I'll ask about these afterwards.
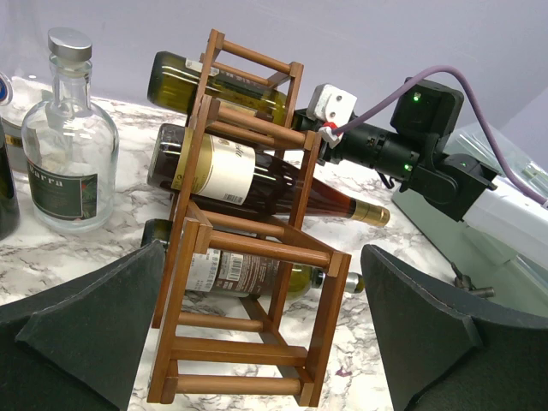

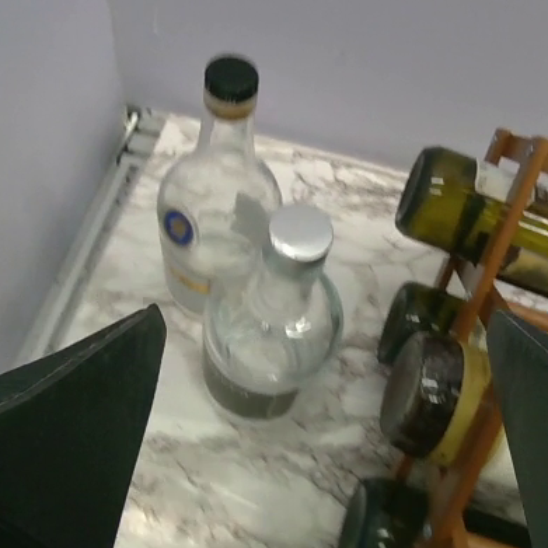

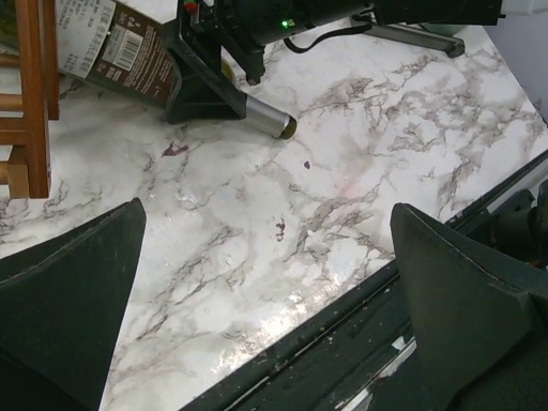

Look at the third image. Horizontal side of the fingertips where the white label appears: left
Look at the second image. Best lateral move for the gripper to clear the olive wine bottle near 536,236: left.
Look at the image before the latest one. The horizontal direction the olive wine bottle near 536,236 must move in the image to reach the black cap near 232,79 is left.
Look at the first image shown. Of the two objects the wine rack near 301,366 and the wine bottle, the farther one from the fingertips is the wine bottle.
